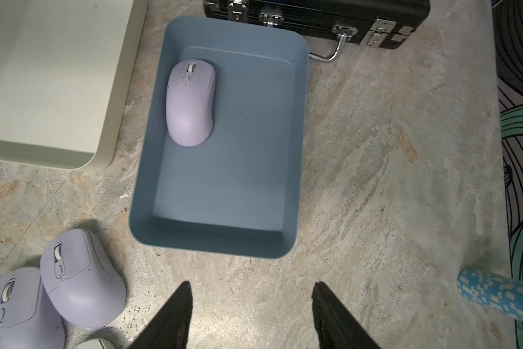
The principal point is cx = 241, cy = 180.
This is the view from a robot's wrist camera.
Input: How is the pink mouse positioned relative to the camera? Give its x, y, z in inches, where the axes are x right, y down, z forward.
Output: (-2.8, -4.6, 10.1)
